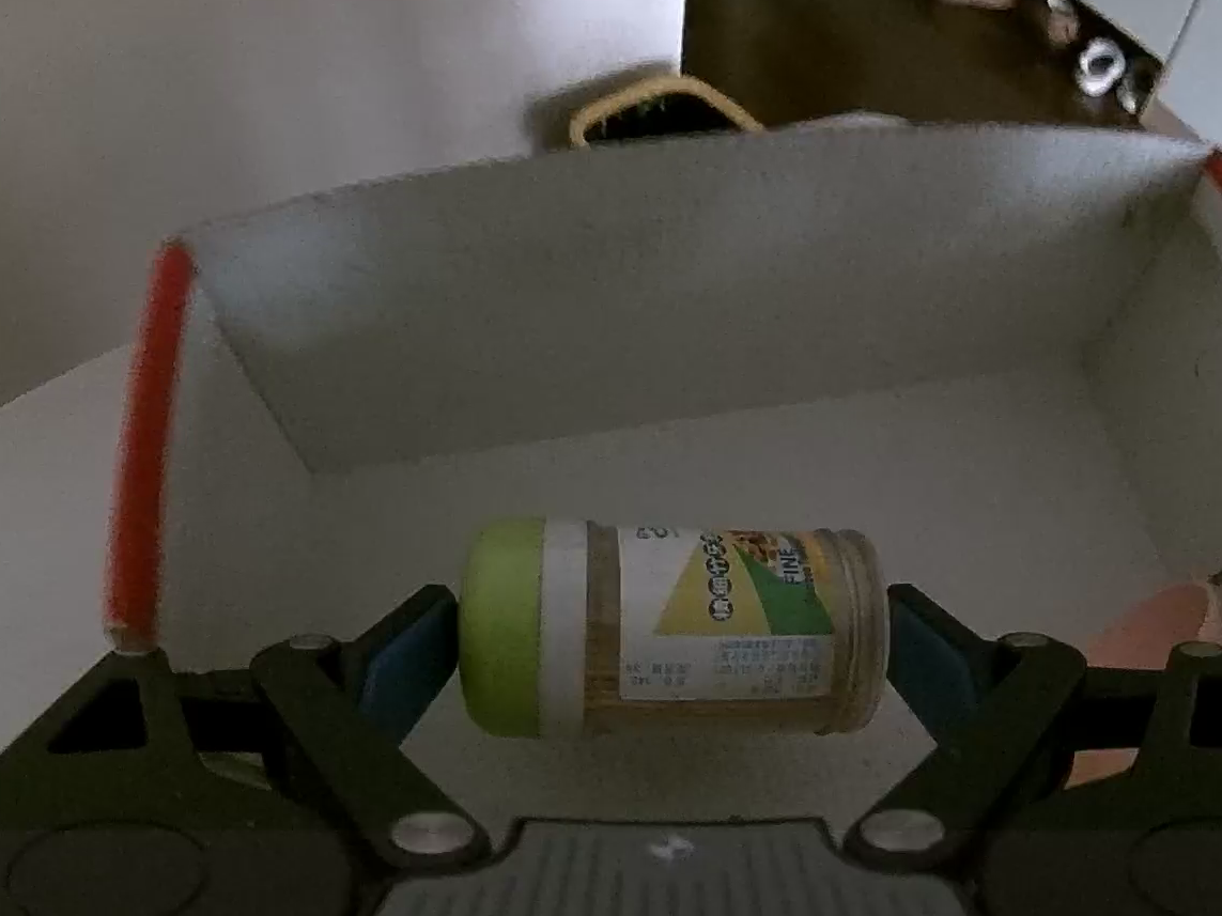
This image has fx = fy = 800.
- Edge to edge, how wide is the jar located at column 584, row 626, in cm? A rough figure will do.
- 3cm
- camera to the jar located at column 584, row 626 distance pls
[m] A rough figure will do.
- 0.11m
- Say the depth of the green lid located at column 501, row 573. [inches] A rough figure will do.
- 5in
